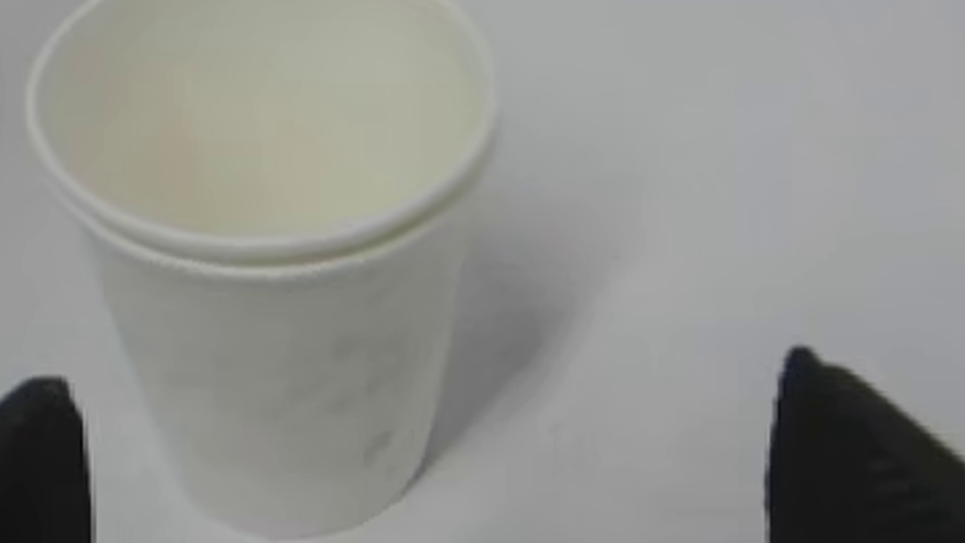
Would a small pan to the right move the cup closer to the edge of the picture? Format: JSON

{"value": "yes"}

Pushing it away from the image centre, which direction does the cup go: right or left? Format: JSON

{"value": "left"}

